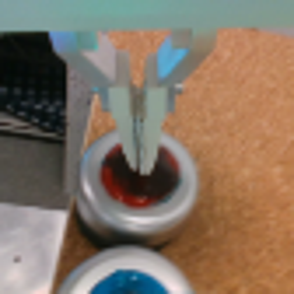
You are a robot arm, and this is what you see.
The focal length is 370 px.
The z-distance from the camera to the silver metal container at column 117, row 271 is 6.4 inches.
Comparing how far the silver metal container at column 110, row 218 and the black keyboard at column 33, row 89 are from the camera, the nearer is the silver metal container.
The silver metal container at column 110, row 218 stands 1.6 inches high.
